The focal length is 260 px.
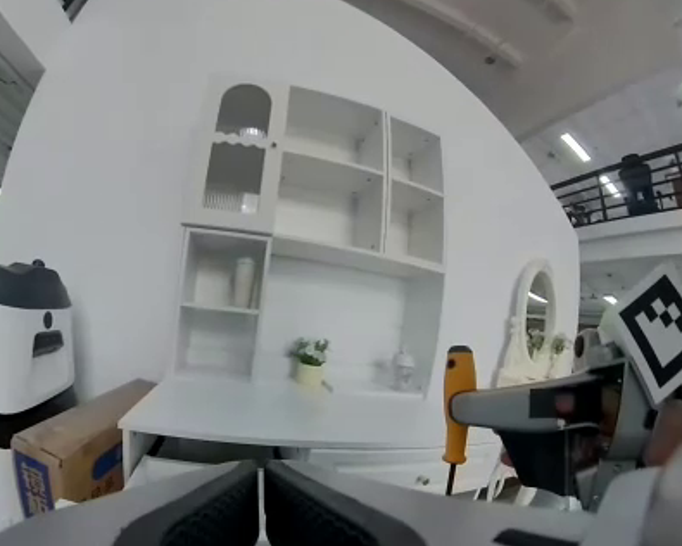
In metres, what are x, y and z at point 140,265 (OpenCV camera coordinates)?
(-0.782, -0.069, 0.853)

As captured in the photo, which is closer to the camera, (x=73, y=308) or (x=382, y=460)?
(x=382, y=460)

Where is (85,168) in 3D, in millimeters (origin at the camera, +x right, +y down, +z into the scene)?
(-1076, -558, 815)

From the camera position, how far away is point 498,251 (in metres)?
1.56

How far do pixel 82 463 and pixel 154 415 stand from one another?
20.3 cm

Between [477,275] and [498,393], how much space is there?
1454mm

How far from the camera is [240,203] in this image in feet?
2.64

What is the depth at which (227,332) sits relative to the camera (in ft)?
3.10

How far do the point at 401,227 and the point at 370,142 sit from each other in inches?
16.01

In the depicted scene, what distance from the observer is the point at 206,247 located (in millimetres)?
915

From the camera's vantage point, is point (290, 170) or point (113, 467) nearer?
point (113, 467)

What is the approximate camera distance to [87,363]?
0.70 m

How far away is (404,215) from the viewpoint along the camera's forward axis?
1331mm

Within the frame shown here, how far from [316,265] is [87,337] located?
3.410ft

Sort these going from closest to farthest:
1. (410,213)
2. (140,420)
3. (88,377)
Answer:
(140,420) < (88,377) < (410,213)

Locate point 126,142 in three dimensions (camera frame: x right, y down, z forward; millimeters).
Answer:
(-889, -653, 899)

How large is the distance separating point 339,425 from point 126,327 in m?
0.90

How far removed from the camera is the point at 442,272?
107.4 centimetres

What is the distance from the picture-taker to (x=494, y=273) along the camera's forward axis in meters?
1.53

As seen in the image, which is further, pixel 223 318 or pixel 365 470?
pixel 223 318

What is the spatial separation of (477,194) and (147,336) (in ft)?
6.07

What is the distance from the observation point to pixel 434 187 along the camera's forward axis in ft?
3.94

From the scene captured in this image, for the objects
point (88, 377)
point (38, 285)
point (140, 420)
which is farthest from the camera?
point (88, 377)
